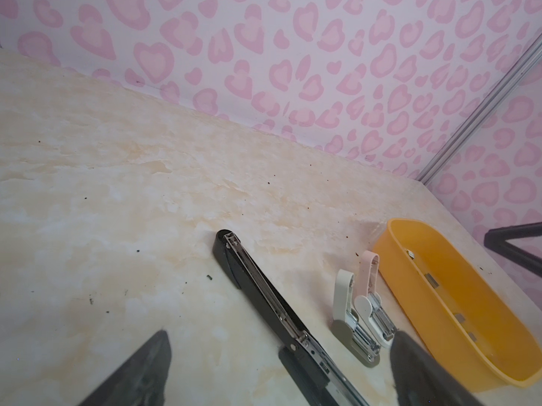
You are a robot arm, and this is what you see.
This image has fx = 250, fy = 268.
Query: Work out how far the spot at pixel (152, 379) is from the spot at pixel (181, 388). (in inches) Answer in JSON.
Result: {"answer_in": 6.2}
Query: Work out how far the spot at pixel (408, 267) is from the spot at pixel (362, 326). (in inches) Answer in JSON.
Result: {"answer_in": 5.1}
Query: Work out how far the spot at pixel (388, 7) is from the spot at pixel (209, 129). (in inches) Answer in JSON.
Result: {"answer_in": 18.4}
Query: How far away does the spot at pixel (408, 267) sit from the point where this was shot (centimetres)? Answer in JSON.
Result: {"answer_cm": 37.4}
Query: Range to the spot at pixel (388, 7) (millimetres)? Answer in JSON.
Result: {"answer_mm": 546}
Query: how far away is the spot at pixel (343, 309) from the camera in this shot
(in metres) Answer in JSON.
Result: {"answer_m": 0.286}
